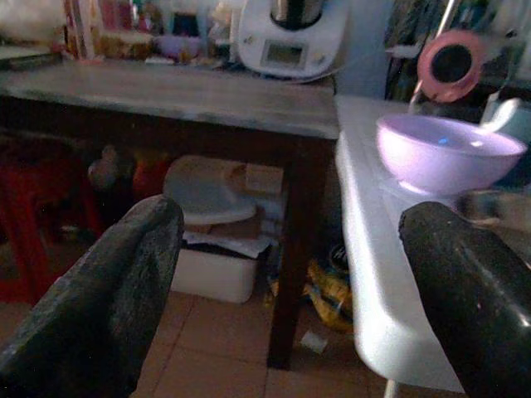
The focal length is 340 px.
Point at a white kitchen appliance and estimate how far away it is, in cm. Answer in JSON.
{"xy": [299, 53], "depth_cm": 85.5}
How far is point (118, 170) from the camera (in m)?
1.167
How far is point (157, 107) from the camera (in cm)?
56.2
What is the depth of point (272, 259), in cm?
105.0
